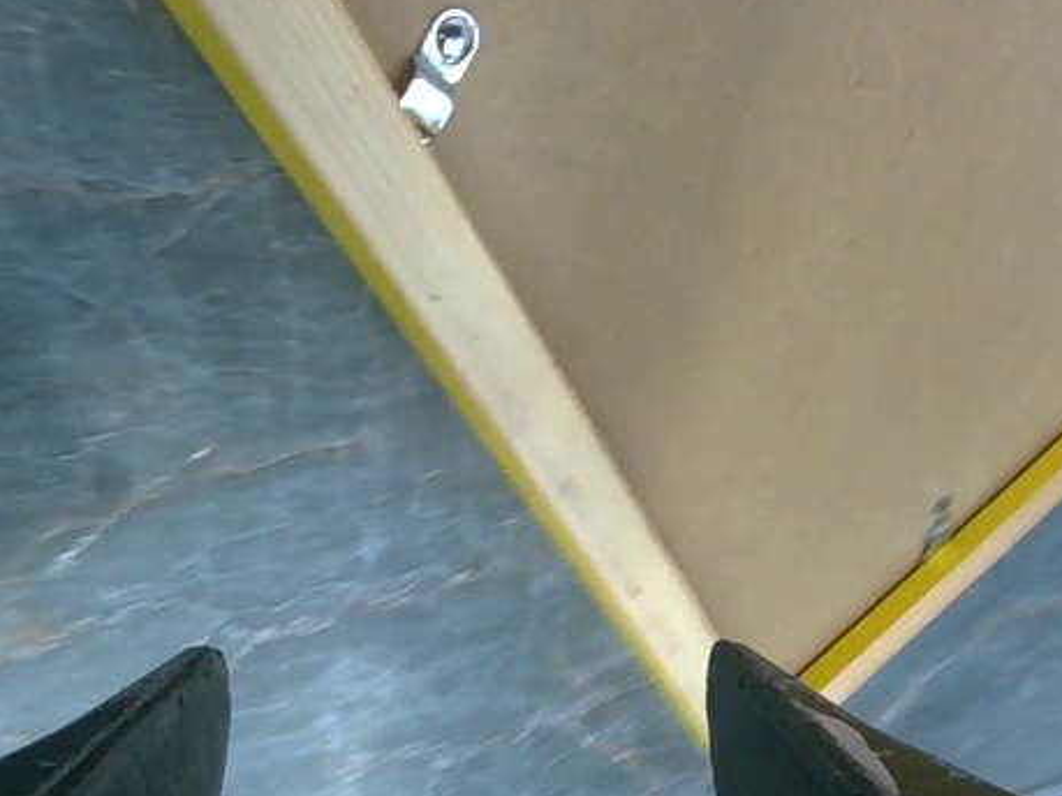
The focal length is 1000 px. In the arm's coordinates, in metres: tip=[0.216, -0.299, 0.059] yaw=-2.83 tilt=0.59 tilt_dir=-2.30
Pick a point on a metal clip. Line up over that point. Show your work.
Metal clip: at (450, 45)
Where the gripper would land: (326, 514)
Error right in the picture ≈ 0.023 m
Error up in the picture ≈ 0.079 m
Picture right, in the arm's axes = (cos(yaw), sin(yaw)) = (cos(-2.83), sin(-2.83)) = (-0.952, -0.307)
Picture up, in the arm's axes = (-sin(yaw), cos(yaw)) = (0.307, -0.952)
Move = error right × picture right + error up × picture up = 0.023 × (-0.952, -0.307) + 0.079 × (0.307, -0.952) = (0.002, -0.082) m
Target = tip + move = (0.216, -0.299) + (0.002, -0.082) = (0.218, -0.381) m
Length of the move = √(0.002² + (-0.082)²) = 0.082 m
Lined up to begin with (within 0.02 m)? 0.082 ≥ 0.02, so no
